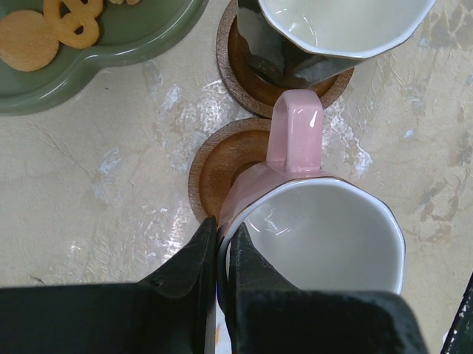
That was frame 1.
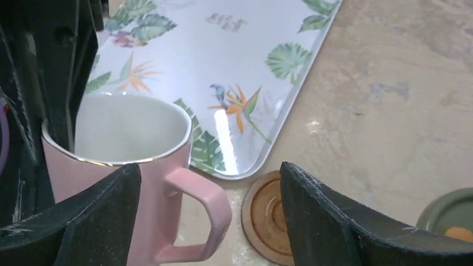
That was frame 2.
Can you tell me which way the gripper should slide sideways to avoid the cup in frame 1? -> Left.
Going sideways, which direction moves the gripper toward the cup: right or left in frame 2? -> Left.
